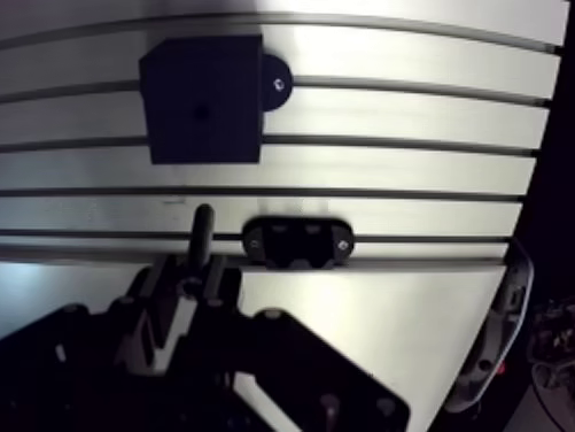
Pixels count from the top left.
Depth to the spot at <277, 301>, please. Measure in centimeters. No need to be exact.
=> The distance between the lens and the spot at <277, 301> is 44 cm.
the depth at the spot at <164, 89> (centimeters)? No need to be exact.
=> From the viewpoint of this photo, the spot at <164, 89> is 26 cm away.
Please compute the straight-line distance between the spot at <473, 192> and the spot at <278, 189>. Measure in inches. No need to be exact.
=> The spot at <473, 192> and the spot at <278, 189> sit about 7 in from each other.
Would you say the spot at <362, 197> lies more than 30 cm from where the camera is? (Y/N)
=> Y
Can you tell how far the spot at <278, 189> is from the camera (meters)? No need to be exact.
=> The spot at <278, 189> has a depth from the camera of 0.39 m.
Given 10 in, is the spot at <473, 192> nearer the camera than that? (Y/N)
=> N
